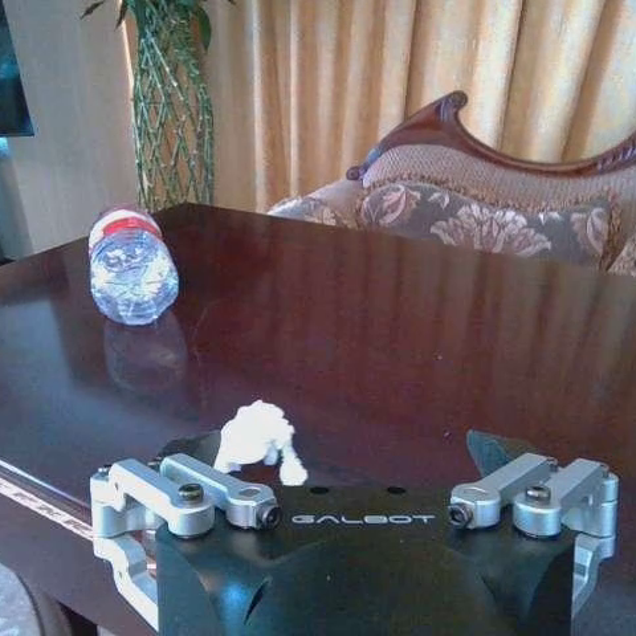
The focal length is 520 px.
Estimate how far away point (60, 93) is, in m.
2.298
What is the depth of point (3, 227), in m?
2.376
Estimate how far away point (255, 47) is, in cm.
228.9
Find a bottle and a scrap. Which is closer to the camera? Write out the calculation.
Bottle: pixel (134, 269), depth ≈ 39.9 cm
Scrap: pixel (257, 435), depth ≈ 26.0 cm
Compare the depths: 26.0 < 39.9
Closer to the camera: scrap
